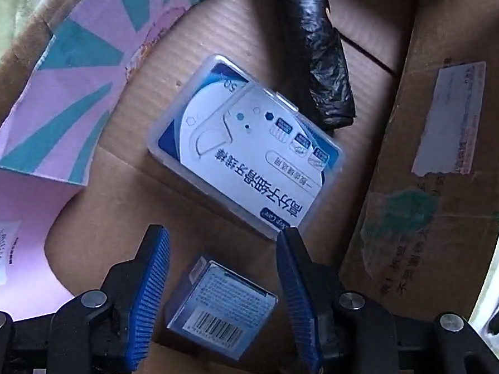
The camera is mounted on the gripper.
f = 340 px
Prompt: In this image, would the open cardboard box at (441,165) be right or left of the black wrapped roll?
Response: right

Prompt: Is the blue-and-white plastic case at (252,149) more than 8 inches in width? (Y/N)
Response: N

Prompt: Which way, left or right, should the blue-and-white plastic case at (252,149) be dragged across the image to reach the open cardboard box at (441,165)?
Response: right

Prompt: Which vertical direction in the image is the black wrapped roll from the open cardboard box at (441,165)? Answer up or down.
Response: up

